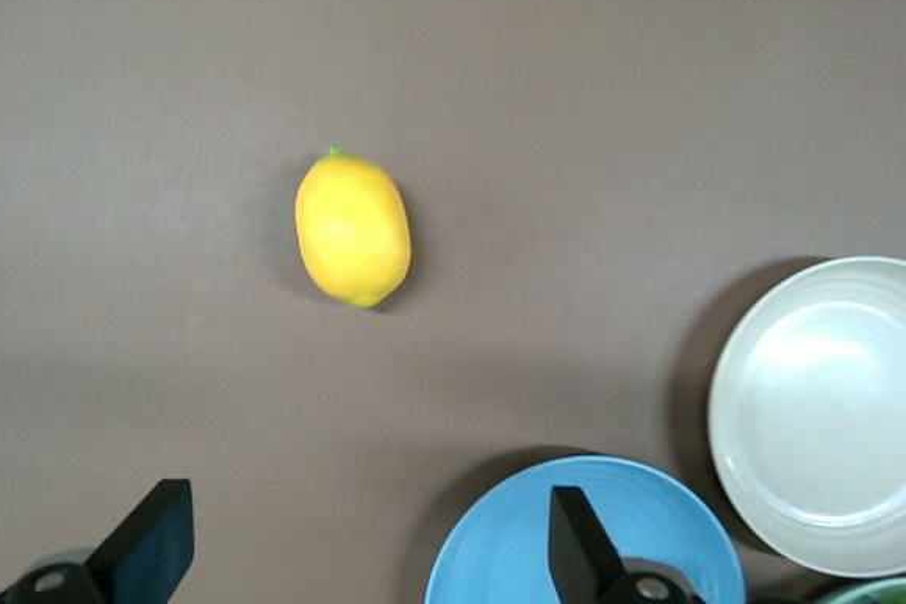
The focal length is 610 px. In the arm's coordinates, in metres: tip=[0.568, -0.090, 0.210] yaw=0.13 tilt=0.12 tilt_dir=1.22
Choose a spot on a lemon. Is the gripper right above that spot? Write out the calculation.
Lemon: at (354, 243)
Spot straight below the gripper: (376, 390)
Offset right in the picture ≈ -0.010 m
Offset up in the picture ≈ 0.087 m
Picture right, in the arm's axes = (cos(yaw), sin(yaw)) = (cos(0.13), sin(0.13)) = (0.992, 0.130)
Picture up, in the arm's axes = (-sin(yaw), cos(yaw)) = (-0.130, 0.992)
Move = offset right × picture right + offset up × picture up = -0.010 × (0.992, 0.130) + 0.087 × (-0.130, 0.992) = (-0.021, 0.085) m
Target = tip + move = (0.568, -0.090) + (-0.021, 0.085) = (0.547, -0.005) m
Distance to move = √((-0.021)² + 0.085²) = 0.088 m
Lined up (within 0.02 m)? 0.088 ≥ 0.02, so no
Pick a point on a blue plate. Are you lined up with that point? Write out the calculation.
Blue plate: at (490, 592)
Spot straight below the gripper: (376, 390)
Offset right in the picture ≈ 0.070 m
Offset up in the picture ≈ -0.128 m
Picture right, in the arm's axes = (cos(yaw), sin(yaw)) = (cos(0.13), sin(0.13)) = (0.992, 0.130)
Picture up, in the arm's axes = (-sin(yaw), cos(yaw)) = (-0.130, 0.992)
Move = offset right × picture right + offset up × picture up = 0.070 × (0.992, 0.130) + (-0.128) × (-0.130, 0.992) = (0.086, -0.118) m
Target = tip + move = (0.568, -0.090) + (0.086, -0.118) = (0.654, -0.208) m
Distance to move = √(0.086² + (-0.118)²) = 0.146 m
Lined up (within 0.02 m)? 0.146 ≥ 0.02, so no
